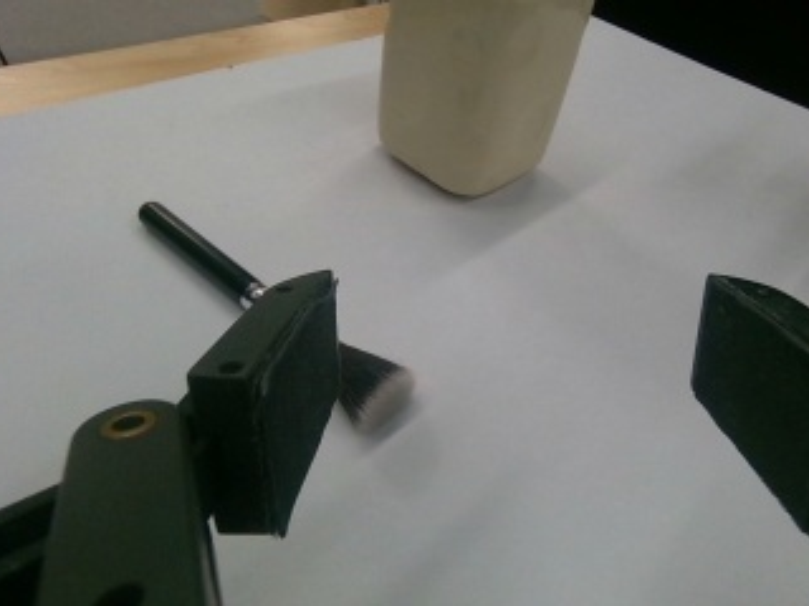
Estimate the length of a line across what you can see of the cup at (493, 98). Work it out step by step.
Actual span ≈ 9.7 cm
Edge pixels: (380, 98), (562, 98)
Span in the image = 562 - 380 = 182 px
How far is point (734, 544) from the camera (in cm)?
19.0
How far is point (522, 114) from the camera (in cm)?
27.4
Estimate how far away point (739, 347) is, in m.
0.09
